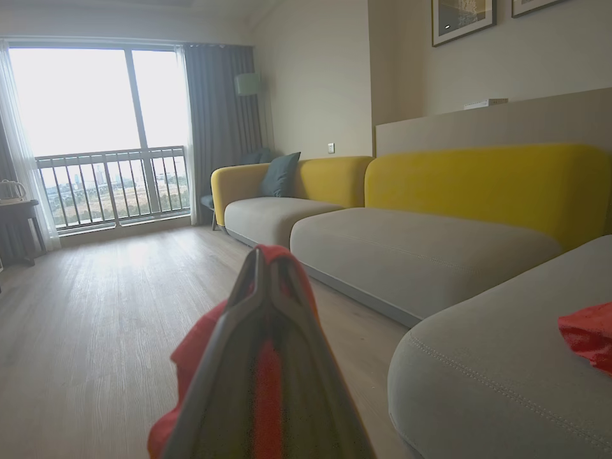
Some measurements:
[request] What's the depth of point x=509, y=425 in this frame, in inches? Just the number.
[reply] 19.3
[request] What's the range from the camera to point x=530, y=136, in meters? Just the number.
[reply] 1.473
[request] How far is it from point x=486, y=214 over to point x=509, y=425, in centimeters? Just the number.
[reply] 107.9
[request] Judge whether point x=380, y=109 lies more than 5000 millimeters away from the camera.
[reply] no
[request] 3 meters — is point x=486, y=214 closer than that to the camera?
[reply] yes
